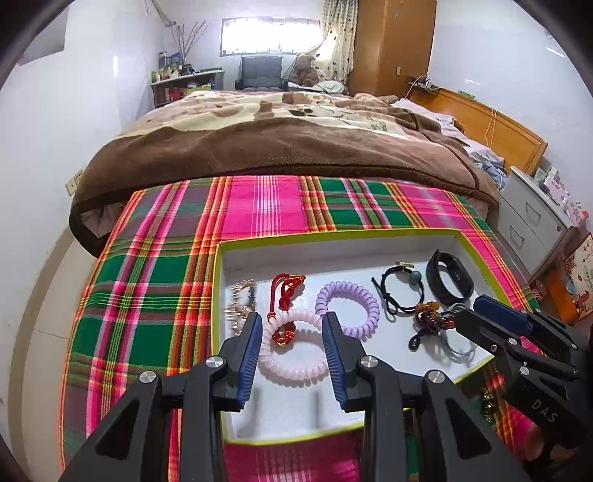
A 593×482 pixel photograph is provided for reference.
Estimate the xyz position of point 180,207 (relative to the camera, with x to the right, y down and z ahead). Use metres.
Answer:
(-0.147, -0.067, 0.264)

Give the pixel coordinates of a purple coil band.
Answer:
(348,310)

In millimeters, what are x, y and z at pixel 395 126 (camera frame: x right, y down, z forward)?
(515, -671, 928)

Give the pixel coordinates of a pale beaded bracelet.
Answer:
(243, 302)

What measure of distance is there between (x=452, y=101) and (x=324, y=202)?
1.925 metres

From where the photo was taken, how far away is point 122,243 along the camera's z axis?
210 millimetres

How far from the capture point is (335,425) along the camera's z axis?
0.121 meters

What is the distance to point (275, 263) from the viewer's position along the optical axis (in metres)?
0.205

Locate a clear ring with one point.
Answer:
(458,345)

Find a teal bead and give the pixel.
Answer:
[415, 277]

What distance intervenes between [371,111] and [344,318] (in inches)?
50.93

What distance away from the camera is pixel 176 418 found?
113 mm

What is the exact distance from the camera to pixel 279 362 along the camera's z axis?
148 millimetres

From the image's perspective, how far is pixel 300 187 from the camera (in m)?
0.309

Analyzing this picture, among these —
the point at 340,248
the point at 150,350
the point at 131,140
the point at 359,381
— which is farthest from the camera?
the point at 131,140

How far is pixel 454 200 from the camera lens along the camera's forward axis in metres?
0.350

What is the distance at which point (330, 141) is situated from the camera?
0.628m

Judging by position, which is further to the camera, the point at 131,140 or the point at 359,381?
the point at 131,140

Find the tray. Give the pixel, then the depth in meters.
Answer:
(460, 241), 0.231 meters

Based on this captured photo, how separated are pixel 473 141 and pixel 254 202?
1.522 m

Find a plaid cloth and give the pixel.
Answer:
(148, 278)

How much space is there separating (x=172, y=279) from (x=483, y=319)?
254mm

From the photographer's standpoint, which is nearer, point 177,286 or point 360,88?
point 177,286
